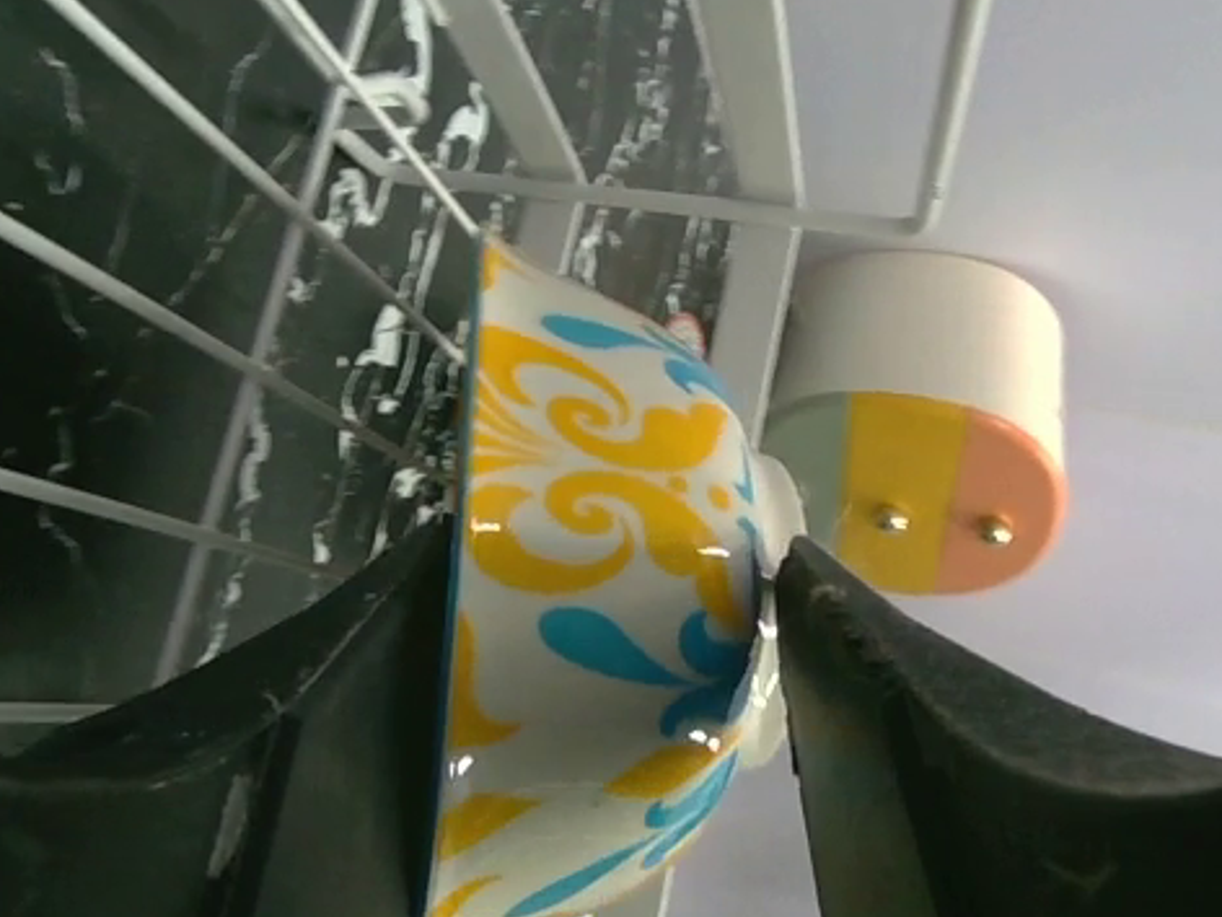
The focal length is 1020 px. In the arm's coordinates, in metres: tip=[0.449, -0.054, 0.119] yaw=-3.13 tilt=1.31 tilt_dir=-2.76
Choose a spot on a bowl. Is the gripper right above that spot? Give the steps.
Bowl: at (625, 529)
Where the gripper would land: (47, 448)
Offset right in the picture ~ -0.020 m, ignoring height (the point only appears right of the landing spot because of the viewpoint)
Offset up in the picture ~ 0.019 m, ignoring height (the point only appears below the landing spot because of the viewpoint)
Picture right, in the arm's axes = (cos(yaw), sin(yaw)) = (cos(-3.13), sin(-3.13)) = (-1.000, -0.012)
Picture up, in the arm's axes = (-sin(yaw), cos(yaw)) = (0.012, -1.000)
Move = offset right * picture right + offset up * picture up = -0.020 * (-1.000, -0.012) + 0.019 * (0.012, -1.000) = (0.020, -0.019) m
New position = tip + move = (0.449, -0.054) + (0.020, -0.019) = (0.469, -0.073) m
Distance to move = sqrt(0.020**2 + (-0.019)**2) = 0.028 m
Lined up (within 0.02 m)? 0.028 >= 0.02, so no
